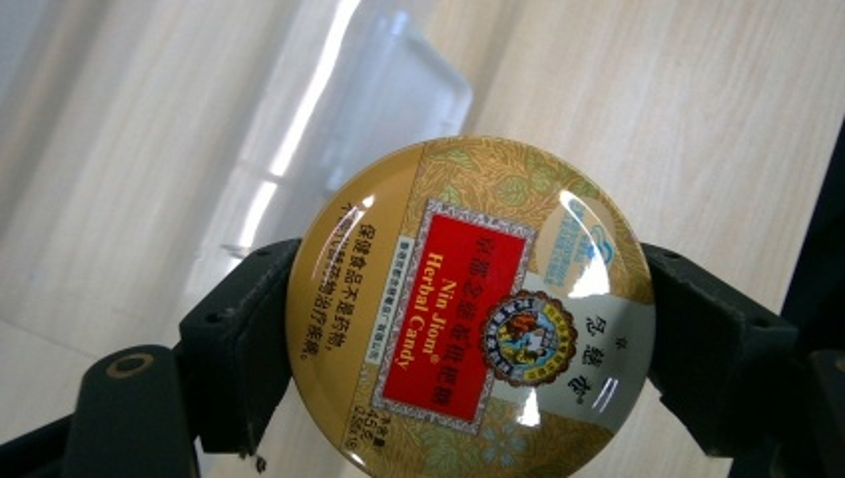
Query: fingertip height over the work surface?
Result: roughly 11.9 cm
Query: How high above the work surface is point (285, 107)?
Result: roughly 0.0 cm
